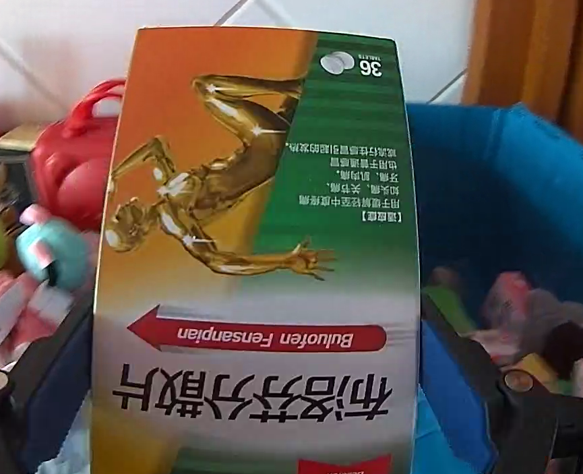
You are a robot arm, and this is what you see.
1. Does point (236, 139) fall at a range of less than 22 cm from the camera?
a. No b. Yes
b
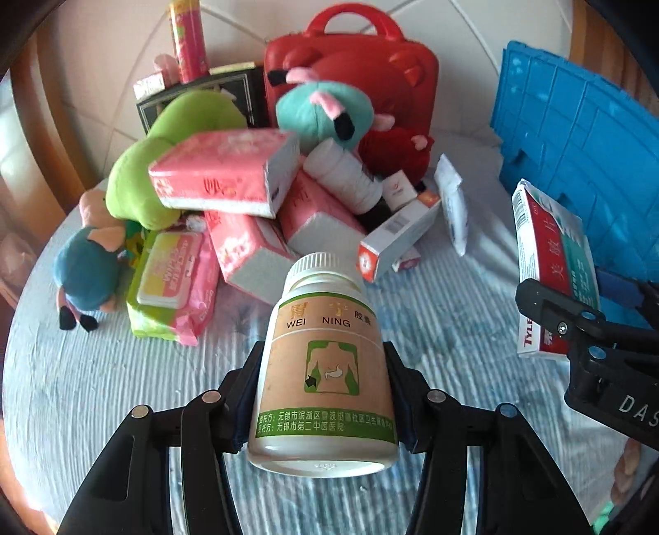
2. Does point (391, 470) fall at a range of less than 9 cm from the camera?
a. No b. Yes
a
